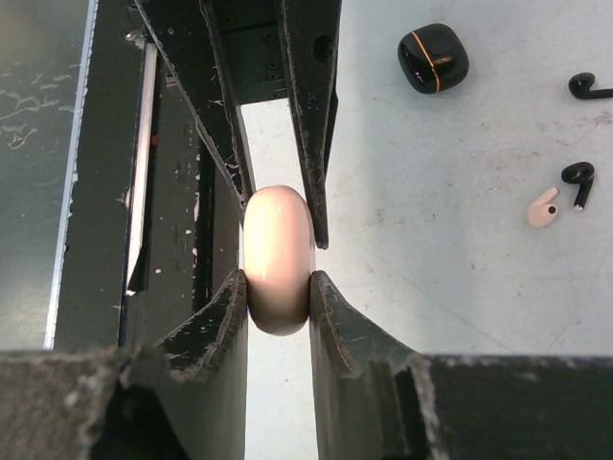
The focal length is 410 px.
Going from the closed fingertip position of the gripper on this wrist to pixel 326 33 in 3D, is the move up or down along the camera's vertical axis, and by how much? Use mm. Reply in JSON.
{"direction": "up", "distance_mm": 83}

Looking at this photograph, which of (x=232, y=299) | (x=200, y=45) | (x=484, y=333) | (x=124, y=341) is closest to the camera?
(x=232, y=299)

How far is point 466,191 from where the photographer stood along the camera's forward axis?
301 millimetres

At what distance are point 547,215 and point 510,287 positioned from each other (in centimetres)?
5.2

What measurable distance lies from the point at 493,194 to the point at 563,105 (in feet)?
0.275

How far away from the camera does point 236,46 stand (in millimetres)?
163

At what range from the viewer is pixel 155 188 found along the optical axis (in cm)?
34.0

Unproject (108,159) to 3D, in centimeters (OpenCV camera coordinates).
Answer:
(-17.5, -6.2, 35.3)

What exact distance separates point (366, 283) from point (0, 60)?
1.426 feet

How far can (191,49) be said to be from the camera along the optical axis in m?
0.133

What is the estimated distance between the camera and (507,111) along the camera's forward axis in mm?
311

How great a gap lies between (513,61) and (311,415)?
0.299 meters

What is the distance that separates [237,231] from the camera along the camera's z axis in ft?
1.070

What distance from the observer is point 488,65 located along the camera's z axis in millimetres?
323

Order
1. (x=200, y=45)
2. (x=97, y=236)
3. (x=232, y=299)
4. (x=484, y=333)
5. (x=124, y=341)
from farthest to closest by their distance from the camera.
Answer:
(x=97, y=236), (x=124, y=341), (x=484, y=333), (x=200, y=45), (x=232, y=299)

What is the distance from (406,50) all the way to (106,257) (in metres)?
0.287

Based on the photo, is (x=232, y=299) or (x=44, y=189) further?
(x=44, y=189)

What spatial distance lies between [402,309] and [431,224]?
63 mm

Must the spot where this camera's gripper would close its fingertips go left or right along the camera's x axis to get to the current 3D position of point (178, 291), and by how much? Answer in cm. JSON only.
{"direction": "left", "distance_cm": 8.9}

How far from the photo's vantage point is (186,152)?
34.5 cm

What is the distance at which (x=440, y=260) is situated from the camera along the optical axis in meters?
0.292

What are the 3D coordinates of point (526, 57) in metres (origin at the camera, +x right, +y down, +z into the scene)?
(0.166, -0.130, 0.320)

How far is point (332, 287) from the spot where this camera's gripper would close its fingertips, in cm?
3.0

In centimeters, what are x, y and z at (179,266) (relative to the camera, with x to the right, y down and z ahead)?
(-10.0, 2.9, 31.9)

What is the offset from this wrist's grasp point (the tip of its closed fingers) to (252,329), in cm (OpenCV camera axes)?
(-3.0, 5.5, 15.2)

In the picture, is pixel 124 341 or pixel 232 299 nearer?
pixel 232 299

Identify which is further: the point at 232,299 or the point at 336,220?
the point at 336,220
